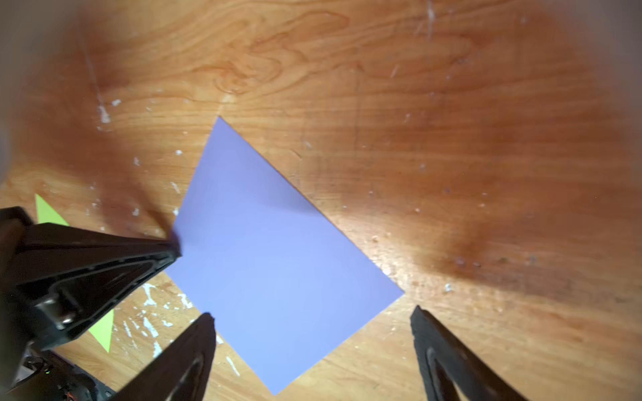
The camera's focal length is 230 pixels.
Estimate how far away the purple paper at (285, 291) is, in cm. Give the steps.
True span ≈ 14.6 cm
Edges: (186, 194), (339, 344)
Span in pixels = √((339 − 186)² + (344 − 194)²) = 214 px
Depth = focal length × true span / span in pixels = 230 × 14.6 / 214 = 15.7 cm
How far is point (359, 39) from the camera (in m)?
0.10
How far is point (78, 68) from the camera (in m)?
0.18
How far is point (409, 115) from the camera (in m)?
0.10
